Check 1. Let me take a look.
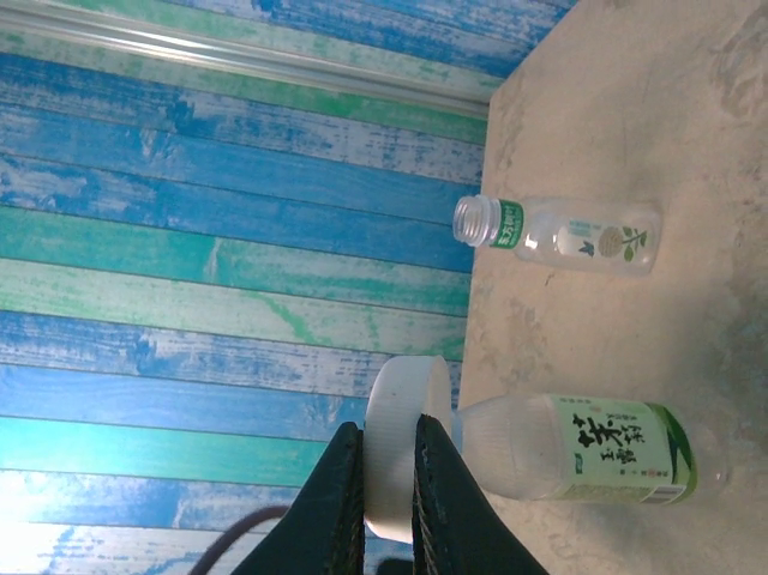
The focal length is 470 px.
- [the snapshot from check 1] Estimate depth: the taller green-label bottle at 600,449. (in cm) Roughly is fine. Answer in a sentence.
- From the look of it, the taller green-label bottle at 600,449 is 28 centimetres from the camera.
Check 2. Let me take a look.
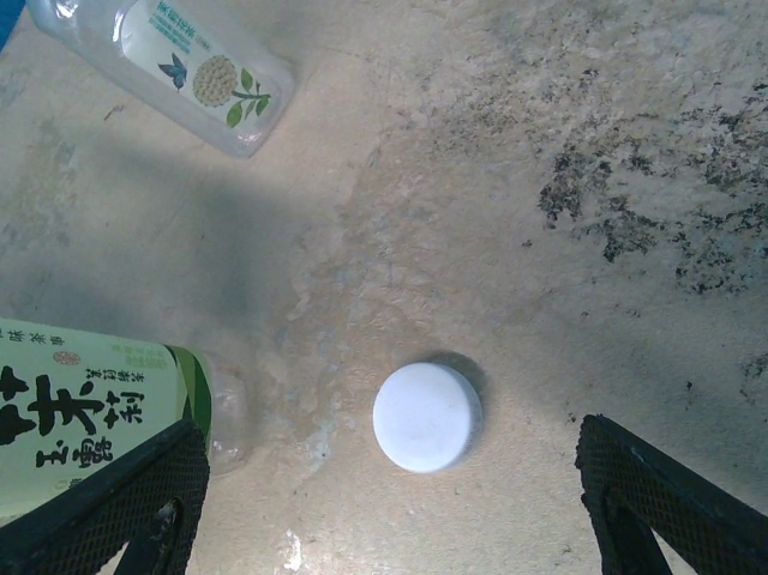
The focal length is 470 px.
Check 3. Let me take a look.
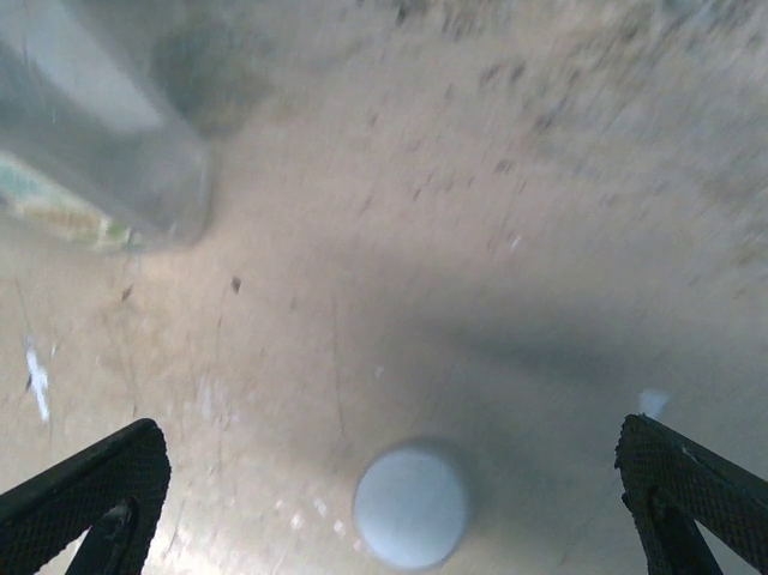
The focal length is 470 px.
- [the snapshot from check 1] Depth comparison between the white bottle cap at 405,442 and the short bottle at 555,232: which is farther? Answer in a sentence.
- Measured from the camera, the farther of the white bottle cap at 405,442 and the short bottle at 555,232 is the short bottle.
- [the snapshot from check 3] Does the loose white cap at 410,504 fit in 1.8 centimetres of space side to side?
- no
